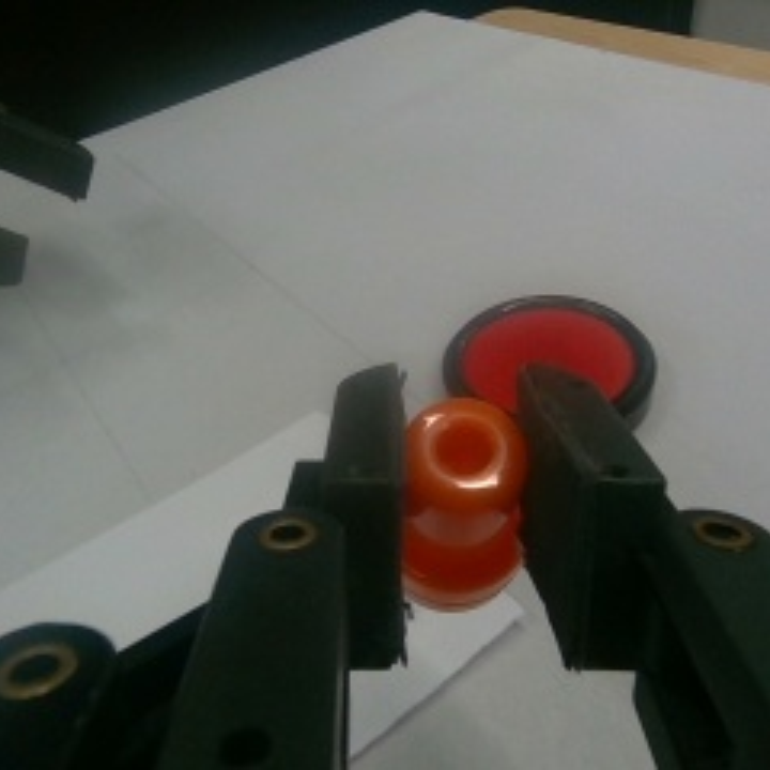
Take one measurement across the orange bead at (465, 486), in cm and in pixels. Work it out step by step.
Actual size: about 3.0 cm
Opposite edges: (461, 608), (468, 400)
Size in pixels = sqrt((468 - 461)^2 + (608 - 400)^2) = 208 px
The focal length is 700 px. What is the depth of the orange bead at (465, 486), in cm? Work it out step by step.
Distance = focal length * actual size / size in pixels = 700 * 3.0 / 208 = 10.1 cm
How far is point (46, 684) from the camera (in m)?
0.056
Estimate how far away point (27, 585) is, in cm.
20.7
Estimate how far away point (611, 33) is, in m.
0.526
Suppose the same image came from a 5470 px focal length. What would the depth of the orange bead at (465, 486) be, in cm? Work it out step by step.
Distance = focal length * actual size / size in pixels = 5470 * 3.0 / 208 = 78.9 cm
